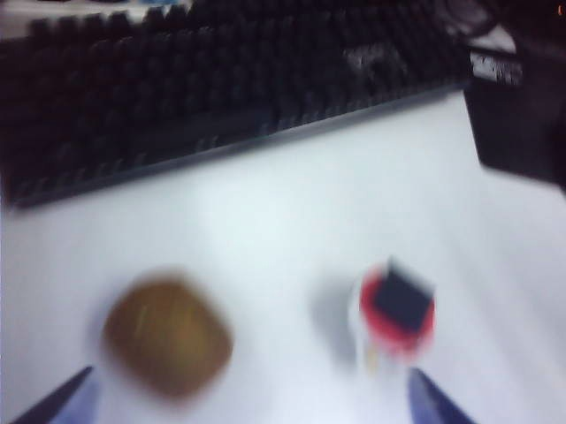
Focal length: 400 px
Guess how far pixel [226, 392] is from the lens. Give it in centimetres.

About 24.5 cm.

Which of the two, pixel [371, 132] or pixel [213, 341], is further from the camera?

Looks like pixel [371, 132].

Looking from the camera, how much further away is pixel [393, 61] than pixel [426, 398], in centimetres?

Estimated 31.2 cm.

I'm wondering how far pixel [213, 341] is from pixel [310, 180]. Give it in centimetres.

Close to 17.2 cm.

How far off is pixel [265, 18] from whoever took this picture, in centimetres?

Pixel [265, 18] sits about 36.5 cm away.

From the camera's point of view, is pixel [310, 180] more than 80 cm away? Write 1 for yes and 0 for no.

0

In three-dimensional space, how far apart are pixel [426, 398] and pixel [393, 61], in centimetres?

37.3 cm or so.

